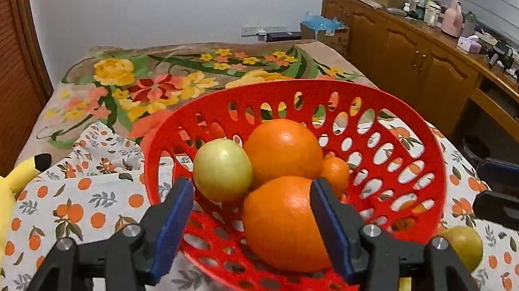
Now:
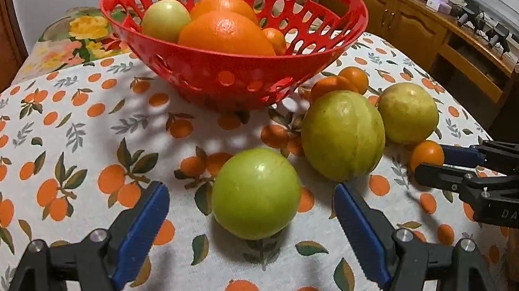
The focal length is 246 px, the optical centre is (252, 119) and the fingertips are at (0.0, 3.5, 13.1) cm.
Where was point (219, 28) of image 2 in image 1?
[292, 212]
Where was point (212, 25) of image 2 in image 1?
[283, 207]
